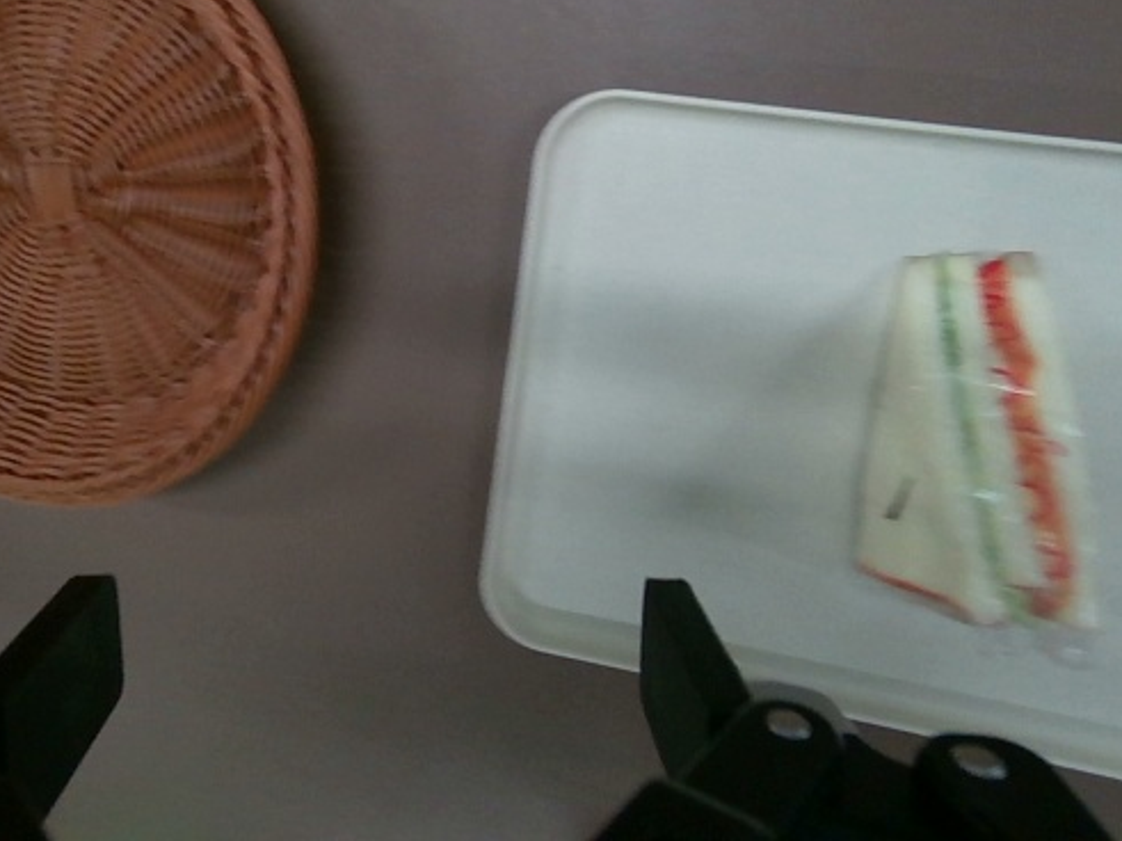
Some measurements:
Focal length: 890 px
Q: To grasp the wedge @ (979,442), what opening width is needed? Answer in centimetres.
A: 8.6 cm
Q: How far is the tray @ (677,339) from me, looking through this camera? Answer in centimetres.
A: 39.4 cm
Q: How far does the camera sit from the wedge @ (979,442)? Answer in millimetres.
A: 313 mm
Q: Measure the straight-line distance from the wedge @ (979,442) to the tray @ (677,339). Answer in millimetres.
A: 124 mm
